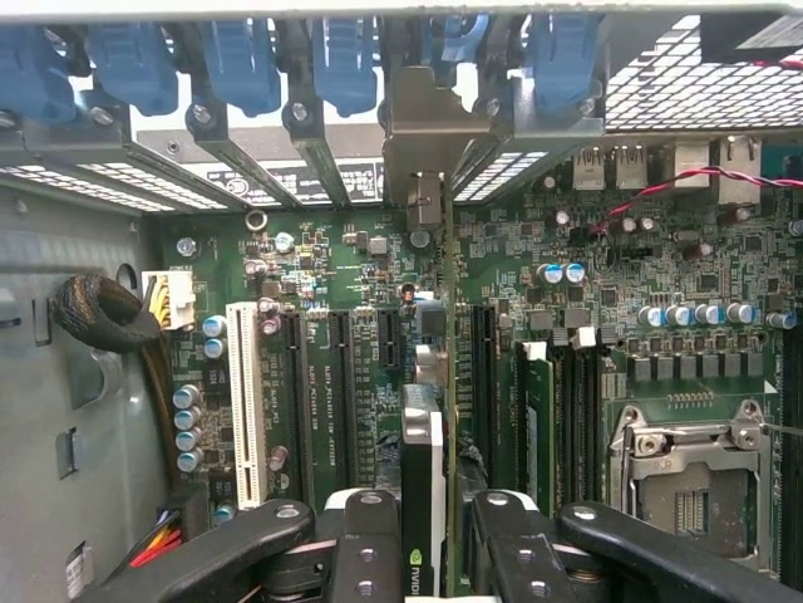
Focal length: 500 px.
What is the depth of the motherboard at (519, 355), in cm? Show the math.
Real span ≈ 26.8 cm
Edges: (195, 324), (787, 381)
Span in the image = √((787 - 195)² + (381 - 324)²) = 595 px
Depth = focal length · real span / span in the image = 500 · 26.8 / 595 = 22.5 cm
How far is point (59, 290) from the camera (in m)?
0.152
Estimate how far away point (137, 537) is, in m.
0.192
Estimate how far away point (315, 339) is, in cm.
21.6
